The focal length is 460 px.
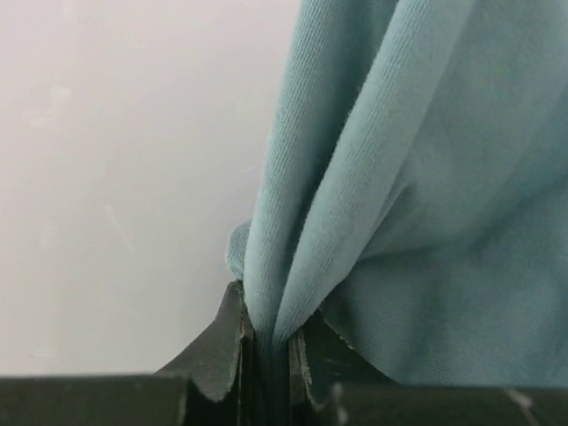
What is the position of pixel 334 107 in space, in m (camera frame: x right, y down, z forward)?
(0.011, -0.024, 0.105)

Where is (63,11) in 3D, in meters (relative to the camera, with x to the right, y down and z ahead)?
(-0.085, -0.078, 0.178)

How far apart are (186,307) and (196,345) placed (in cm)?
10.3

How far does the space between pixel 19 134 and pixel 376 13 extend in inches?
5.29

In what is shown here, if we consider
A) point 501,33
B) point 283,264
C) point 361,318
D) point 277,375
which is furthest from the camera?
point 361,318

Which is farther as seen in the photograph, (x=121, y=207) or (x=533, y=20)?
(x=121, y=207)

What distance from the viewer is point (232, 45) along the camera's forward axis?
0.210 m

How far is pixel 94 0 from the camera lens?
0.183 meters

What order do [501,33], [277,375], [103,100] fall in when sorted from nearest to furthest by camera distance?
1. [277,375]
2. [501,33]
3. [103,100]

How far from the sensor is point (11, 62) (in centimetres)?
16.8

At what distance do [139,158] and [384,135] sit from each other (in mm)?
122

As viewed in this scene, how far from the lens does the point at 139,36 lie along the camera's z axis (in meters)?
0.191

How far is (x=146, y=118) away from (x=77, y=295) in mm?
76

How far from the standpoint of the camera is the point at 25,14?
17.1 centimetres

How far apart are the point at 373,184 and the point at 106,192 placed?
122 mm

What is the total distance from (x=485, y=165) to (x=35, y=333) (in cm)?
17.1

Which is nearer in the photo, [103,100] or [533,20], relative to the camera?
[533,20]

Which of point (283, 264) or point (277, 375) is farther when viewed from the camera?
point (283, 264)

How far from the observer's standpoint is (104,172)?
18.1 cm

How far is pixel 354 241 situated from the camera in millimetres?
102

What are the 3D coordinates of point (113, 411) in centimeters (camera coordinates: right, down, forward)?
(-1.2, 1.4, 3.2)

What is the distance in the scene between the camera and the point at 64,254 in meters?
0.172

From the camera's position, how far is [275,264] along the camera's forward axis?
0.337 feet
